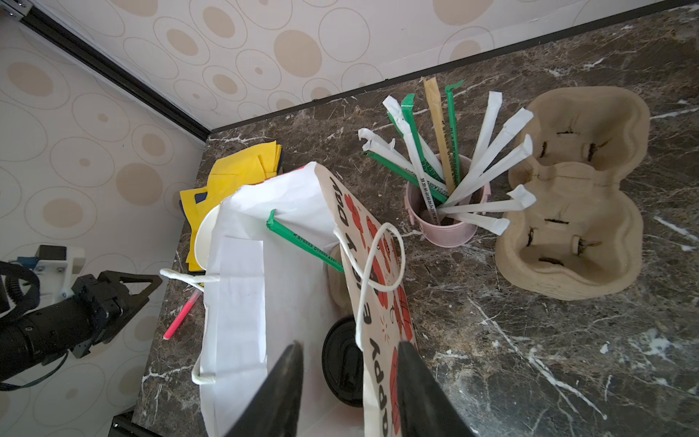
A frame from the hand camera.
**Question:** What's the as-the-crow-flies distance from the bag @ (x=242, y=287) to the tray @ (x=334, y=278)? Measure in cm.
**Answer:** 19.0

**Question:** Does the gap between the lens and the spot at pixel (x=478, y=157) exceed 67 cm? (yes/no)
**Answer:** No.

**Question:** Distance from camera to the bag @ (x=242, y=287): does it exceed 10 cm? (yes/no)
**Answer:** Yes.

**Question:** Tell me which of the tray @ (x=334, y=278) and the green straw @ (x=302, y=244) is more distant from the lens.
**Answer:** tray

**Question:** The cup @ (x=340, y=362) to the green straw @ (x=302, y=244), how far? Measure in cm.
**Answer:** 13.5

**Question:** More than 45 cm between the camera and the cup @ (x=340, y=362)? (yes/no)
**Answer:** No.

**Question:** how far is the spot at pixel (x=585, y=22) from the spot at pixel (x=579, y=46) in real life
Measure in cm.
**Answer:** 6.4

